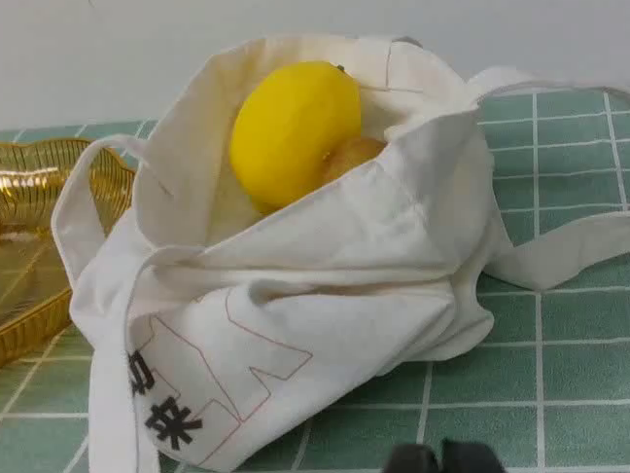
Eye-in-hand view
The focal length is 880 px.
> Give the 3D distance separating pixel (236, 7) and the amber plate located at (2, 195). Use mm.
182 mm
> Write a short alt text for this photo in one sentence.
A white cloth bag lies open on a green gridded surface with a yellow fruit showing inside.
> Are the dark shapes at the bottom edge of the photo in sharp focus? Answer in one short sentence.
No, the dark shapes at the bottom edge are blurry.
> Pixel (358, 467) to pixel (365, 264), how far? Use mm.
72 mm
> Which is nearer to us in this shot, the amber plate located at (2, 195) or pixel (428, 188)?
pixel (428, 188)
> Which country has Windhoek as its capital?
Namibia
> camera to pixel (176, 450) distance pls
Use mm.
294 mm
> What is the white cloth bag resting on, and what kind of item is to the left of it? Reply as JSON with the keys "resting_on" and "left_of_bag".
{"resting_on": "green surface with a white grid", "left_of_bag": "amber see-through dish"}
